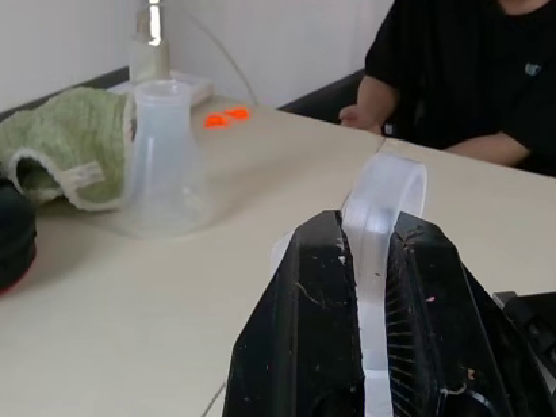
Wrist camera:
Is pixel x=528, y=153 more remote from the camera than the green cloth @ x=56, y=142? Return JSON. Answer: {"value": true}
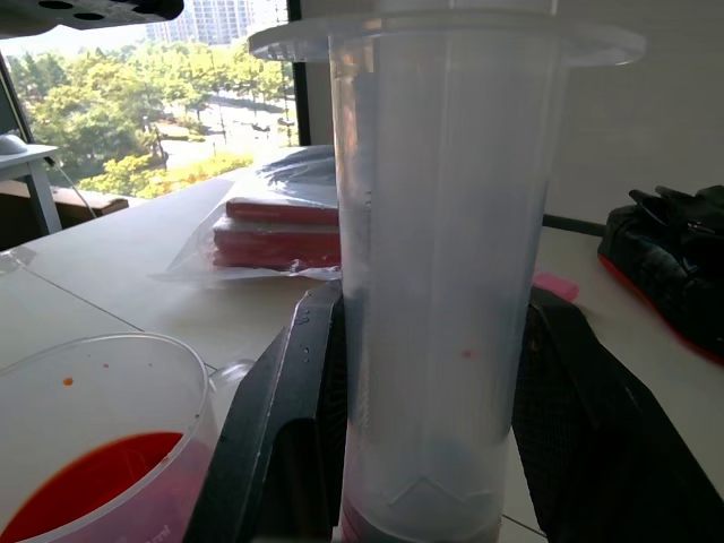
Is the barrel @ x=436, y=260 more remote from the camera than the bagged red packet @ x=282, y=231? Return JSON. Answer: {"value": false}
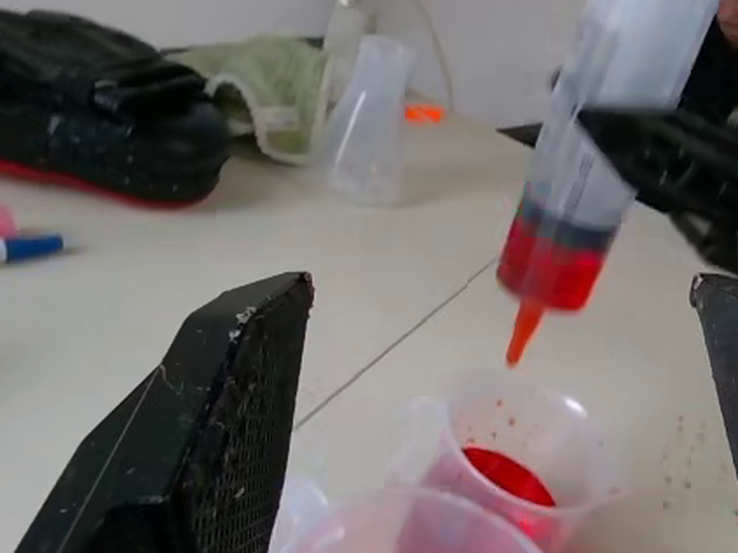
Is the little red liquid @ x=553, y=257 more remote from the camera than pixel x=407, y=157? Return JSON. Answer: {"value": false}
